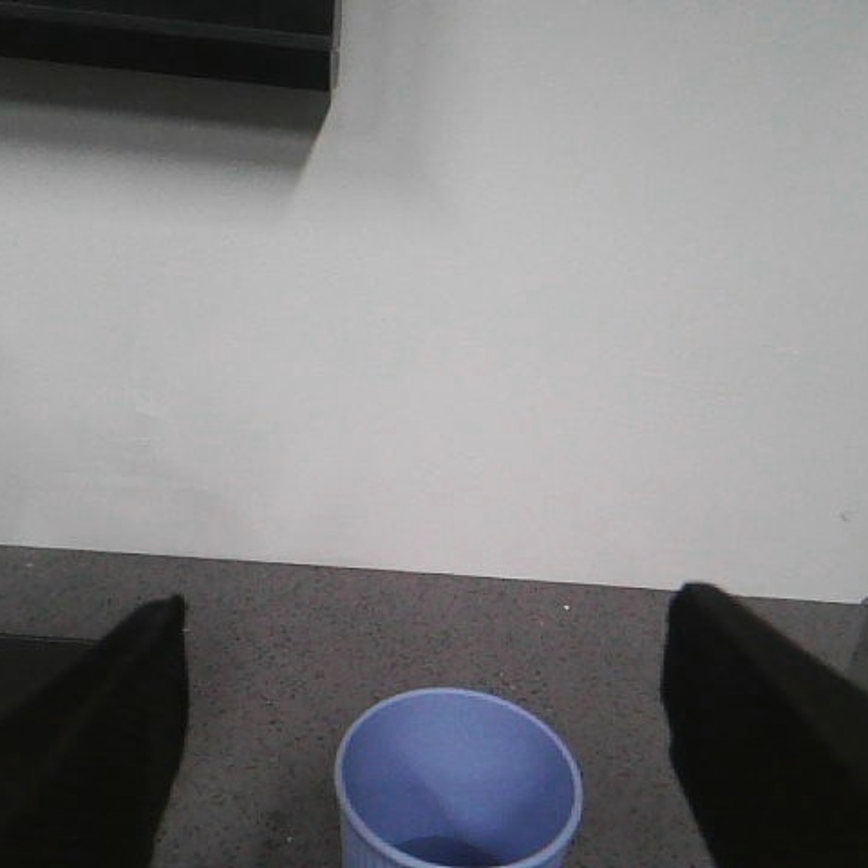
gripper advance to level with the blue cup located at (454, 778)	6.6 inches
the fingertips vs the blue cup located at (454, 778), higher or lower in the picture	higher
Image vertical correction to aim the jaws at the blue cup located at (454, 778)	down
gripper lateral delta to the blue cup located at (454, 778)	0.4 inches to the right
